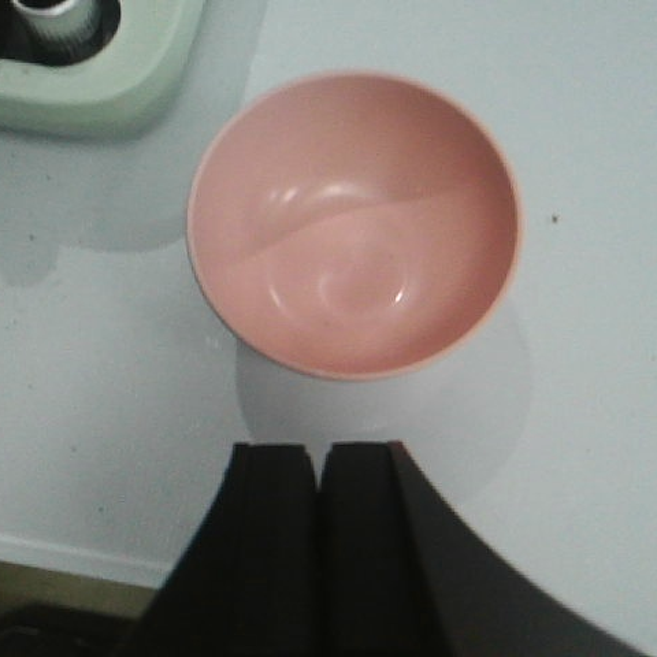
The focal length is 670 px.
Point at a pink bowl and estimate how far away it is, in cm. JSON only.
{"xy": [355, 226], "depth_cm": 32.0}
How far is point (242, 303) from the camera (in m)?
0.27
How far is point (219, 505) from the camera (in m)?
0.09
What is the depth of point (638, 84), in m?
0.36
